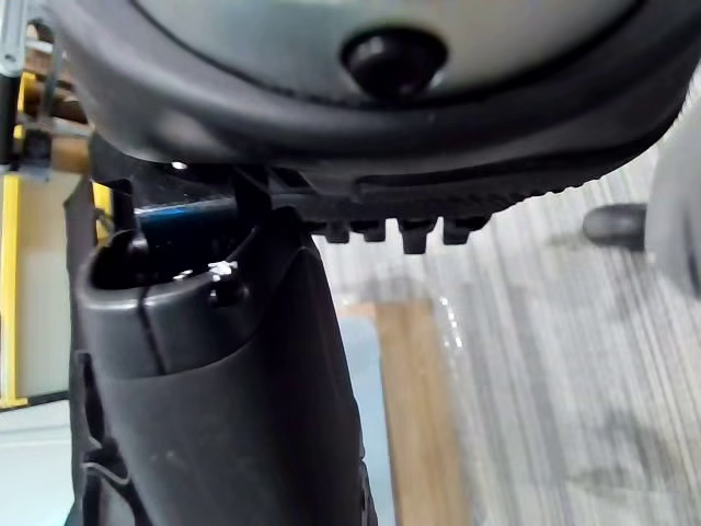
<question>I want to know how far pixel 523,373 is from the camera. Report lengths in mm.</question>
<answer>632 mm</answer>
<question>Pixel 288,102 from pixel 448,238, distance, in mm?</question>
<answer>75 mm</answer>
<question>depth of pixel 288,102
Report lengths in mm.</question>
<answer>48 mm</answer>
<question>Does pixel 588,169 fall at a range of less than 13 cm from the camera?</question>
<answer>Yes</answer>
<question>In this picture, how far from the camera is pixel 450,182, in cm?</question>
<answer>6.7 cm</answer>
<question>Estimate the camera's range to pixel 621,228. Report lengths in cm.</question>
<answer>53.6 cm</answer>
